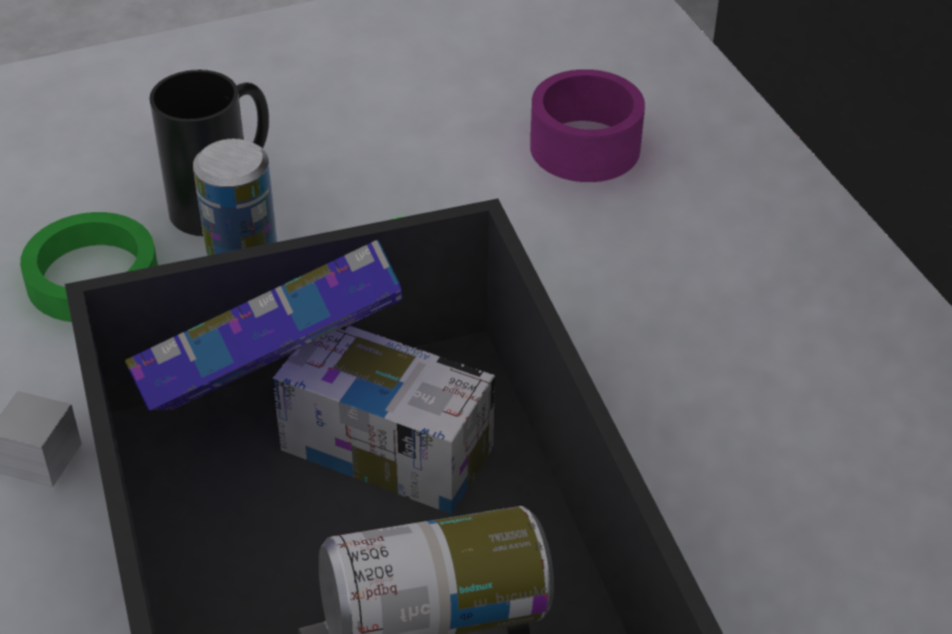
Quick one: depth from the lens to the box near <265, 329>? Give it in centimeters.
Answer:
around 96.0cm
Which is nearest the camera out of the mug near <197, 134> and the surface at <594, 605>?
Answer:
the surface at <594, 605>
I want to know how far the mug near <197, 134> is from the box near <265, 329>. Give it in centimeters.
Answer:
around 26.1cm
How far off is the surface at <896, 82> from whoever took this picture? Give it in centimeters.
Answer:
around 141.6cm
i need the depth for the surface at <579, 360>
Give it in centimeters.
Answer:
around 96.9cm
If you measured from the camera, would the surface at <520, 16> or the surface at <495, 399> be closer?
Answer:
the surface at <495, 399>
